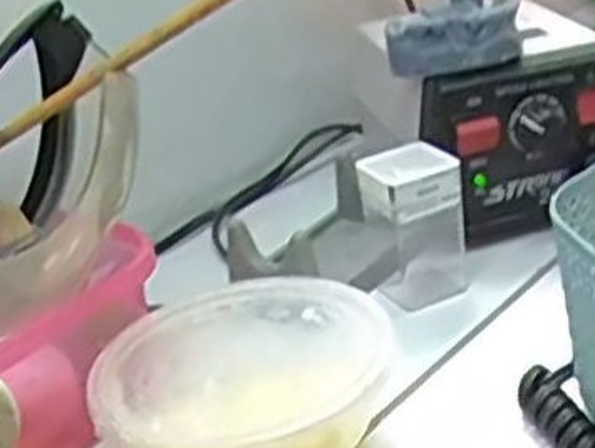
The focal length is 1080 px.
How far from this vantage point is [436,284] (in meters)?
0.49

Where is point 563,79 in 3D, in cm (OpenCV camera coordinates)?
(12.0, -6.5, 48.5)

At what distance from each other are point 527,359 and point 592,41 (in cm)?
15.8

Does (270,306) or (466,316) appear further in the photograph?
(466,316)

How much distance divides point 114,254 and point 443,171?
0.14 meters

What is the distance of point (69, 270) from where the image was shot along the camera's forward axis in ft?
1.31

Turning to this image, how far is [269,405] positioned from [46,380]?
0.298 ft

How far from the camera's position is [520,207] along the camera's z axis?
507 mm

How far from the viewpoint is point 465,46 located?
47.7 cm

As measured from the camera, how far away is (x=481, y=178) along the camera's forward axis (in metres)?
0.49

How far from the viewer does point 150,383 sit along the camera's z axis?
1.221 feet

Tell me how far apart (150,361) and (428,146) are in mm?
161

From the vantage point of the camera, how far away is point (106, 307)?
1.338ft

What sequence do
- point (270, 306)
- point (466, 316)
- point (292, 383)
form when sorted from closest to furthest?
point (292, 383) < point (270, 306) < point (466, 316)

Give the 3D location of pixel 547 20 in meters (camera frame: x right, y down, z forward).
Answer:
(0.121, -0.099, 0.524)

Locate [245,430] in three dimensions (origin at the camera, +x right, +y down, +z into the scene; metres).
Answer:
(-0.016, 0.063, 0.332)

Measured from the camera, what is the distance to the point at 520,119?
1.579ft

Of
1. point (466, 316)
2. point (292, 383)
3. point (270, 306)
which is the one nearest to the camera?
point (292, 383)

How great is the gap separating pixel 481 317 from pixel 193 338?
0.13 metres

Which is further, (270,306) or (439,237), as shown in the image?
(439,237)

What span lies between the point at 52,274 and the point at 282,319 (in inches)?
3.26

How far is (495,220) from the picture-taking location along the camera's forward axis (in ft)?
1.66
